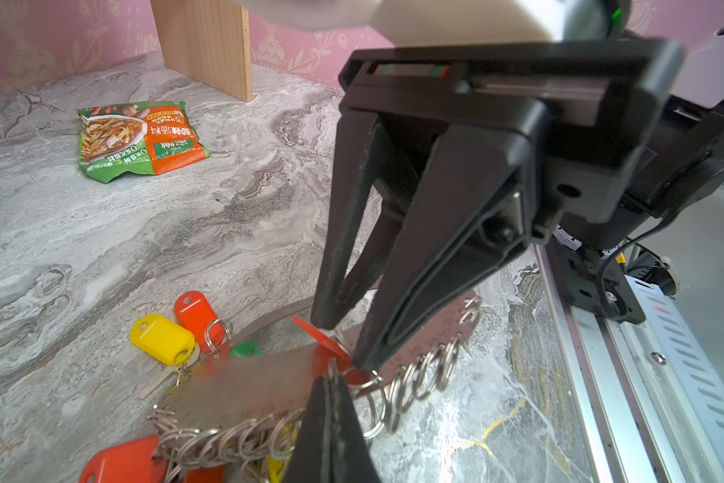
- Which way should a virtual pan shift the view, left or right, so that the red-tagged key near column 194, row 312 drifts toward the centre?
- left
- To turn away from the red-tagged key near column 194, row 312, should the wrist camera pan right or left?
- right
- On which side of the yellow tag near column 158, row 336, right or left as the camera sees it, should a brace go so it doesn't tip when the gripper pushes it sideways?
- left
